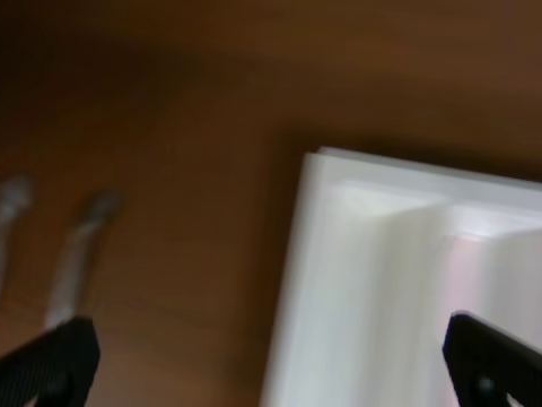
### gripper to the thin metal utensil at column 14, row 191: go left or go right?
For the thin metal utensil at column 14, row 191, it's left.

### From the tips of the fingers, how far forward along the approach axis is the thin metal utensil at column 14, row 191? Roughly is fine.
It's 9 inches.

